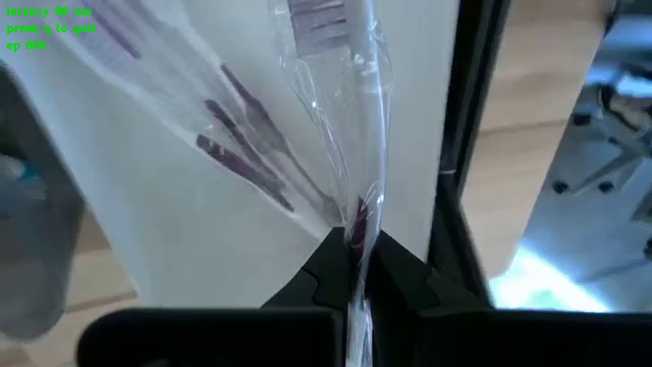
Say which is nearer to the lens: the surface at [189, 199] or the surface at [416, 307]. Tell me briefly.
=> The surface at [416, 307] is closest.
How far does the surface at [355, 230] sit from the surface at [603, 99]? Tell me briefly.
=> Straight line: 192.5 cm.
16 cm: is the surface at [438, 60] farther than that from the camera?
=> No
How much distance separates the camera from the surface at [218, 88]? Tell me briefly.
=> The depth is 15.5 cm.
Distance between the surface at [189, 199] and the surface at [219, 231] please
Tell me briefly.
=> That's roughly 2.7 cm.
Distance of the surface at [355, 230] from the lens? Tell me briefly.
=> About 9.8 cm.
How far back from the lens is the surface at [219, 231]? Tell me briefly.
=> It's 19.3 cm away.
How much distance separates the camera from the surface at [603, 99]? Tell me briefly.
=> Its depth is about 149.4 cm.
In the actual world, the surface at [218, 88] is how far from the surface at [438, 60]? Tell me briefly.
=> Around 9.9 cm.
